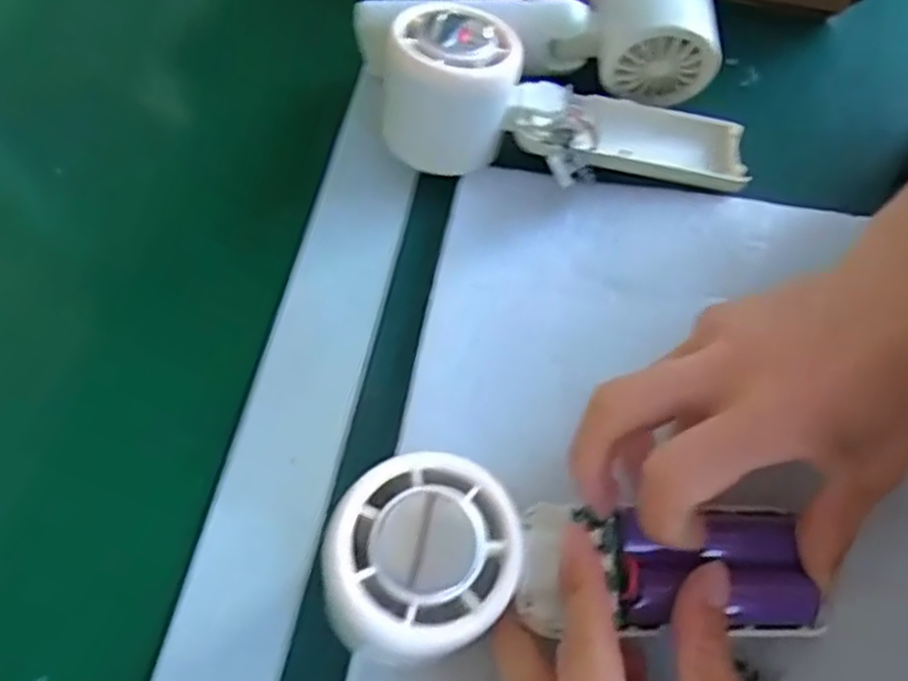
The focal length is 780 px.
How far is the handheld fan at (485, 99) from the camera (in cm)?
35.2
